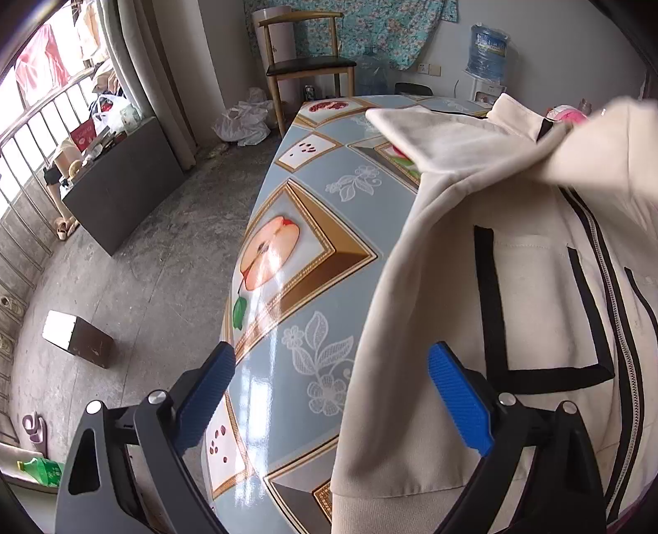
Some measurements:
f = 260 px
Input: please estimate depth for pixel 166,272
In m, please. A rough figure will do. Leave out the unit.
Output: 0.78
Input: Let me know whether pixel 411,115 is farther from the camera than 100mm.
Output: Yes
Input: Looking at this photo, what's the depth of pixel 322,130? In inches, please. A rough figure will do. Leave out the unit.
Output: 11
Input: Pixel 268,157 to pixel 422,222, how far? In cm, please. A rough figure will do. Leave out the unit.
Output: 115
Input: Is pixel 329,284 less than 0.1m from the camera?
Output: No
